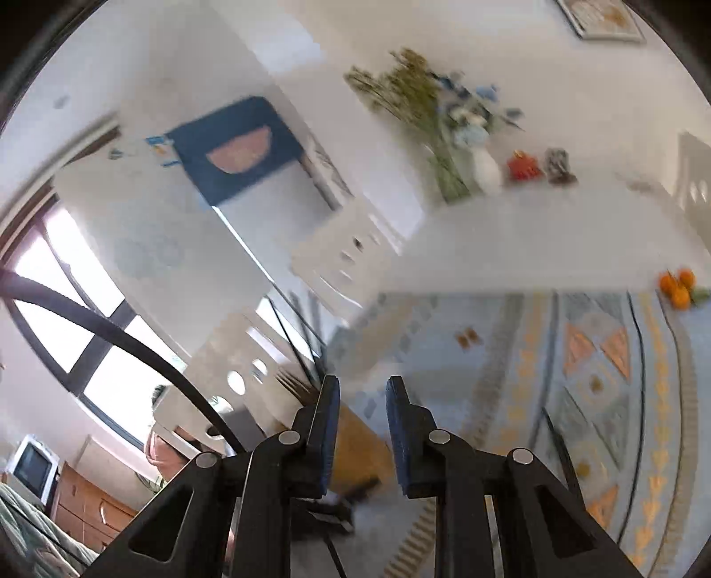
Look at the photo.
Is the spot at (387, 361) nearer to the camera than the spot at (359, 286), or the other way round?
the spot at (387, 361)
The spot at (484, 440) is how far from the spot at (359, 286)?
~559 mm
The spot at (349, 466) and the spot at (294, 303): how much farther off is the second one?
~923 mm
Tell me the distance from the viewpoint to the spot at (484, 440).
~252 mm
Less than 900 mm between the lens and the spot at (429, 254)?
yes
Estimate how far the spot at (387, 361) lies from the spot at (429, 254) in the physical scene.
~332 mm
